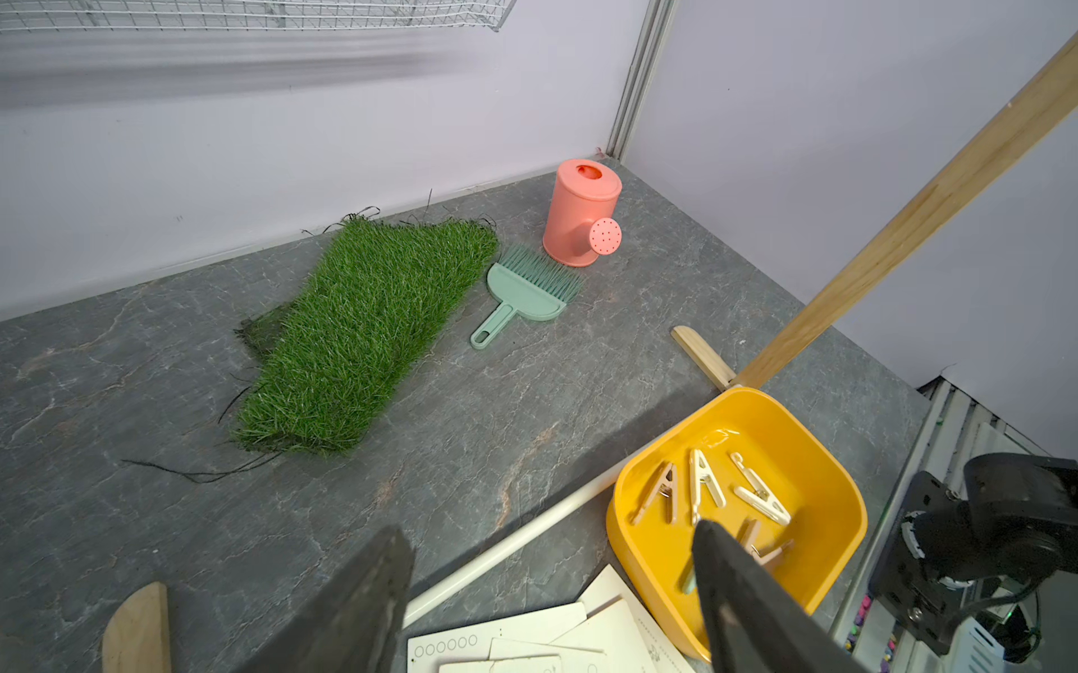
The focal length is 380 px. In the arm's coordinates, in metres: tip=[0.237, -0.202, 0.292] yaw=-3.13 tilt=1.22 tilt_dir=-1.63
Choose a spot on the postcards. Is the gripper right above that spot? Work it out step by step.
Postcards: at (496, 639)
Spot straight below the gripper: (479, 651)
Gap right in the picture ~ 0.012 m
Gap up in the picture ~ 0.007 m
Picture right, in the arm's axes = (cos(yaw), sin(yaw)) = (cos(-3.13), sin(-3.13)) = (-1.000, -0.012)
Picture up, in the arm's axes = (-sin(yaw), cos(yaw)) = (0.012, -1.000)
Move = gap right * picture right + gap up * picture up = 0.012 * (-1.000, -0.012) + 0.007 * (0.012, -1.000) = (-0.012, -0.007) m
Goal = tip + move = (0.237, -0.202) + (-0.012, -0.007) = (0.225, -0.209) m
Distance to move = sqrt((-0.012)**2 + (-0.007)**2) = 0.014 m
Lined up (within 0.02 m)? 0.014 < 0.02, so yes
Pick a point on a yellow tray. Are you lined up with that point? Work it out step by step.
Yellow tray: at (840, 501)
Spot straight below the gripper: (479, 651)
Gap right in the picture ~ 0.346 m
Gap up in the picture ~ 0.110 m
Picture right, in the arm's axes = (cos(yaw), sin(yaw)) = (cos(-3.13), sin(-3.13)) = (-1.000, -0.012)
Picture up, in the arm's axes = (-sin(yaw), cos(yaw)) = (0.012, -1.000)
Move = gap right * picture right + gap up * picture up = 0.346 * (-1.000, -0.012) + 0.110 * (0.012, -1.000) = (-0.345, -0.114) m
Goal = tip + move = (0.237, -0.202) + (-0.345, -0.114) = (-0.108, -0.316) m
Distance to move = sqrt((-0.345)**2 + (-0.114)**2) = 0.363 m
Lined up (within 0.02 m)? 0.363 >= 0.02, so no
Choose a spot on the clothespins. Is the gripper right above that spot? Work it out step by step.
Clothespins: at (707, 477)
Spot straight below the gripper: (479, 651)
Gap right in the picture ~ 0.230 m
Gap up in the picture ~ 0.139 m
Picture right, in the arm's axes = (cos(yaw), sin(yaw)) = (cos(-3.13), sin(-3.13)) = (-1.000, -0.012)
Picture up, in the arm's axes = (-sin(yaw), cos(yaw)) = (0.012, -1.000)
Move = gap right * picture right + gap up * picture up = 0.230 * (-1.000, -0.012) + 0.139 * (0.012, -1.000) = (-0.228, -0.142) m
Goal = tip + move = (0.237, -0.202) + (-0.228, -0.142) = (0.009, -0.344) m
Distance to move = sqrt((-0.228)**2 + (-0.142)**2) = 0.269 m
Lined up (within 0.02 m)? 0.269 >= 0.02, so no
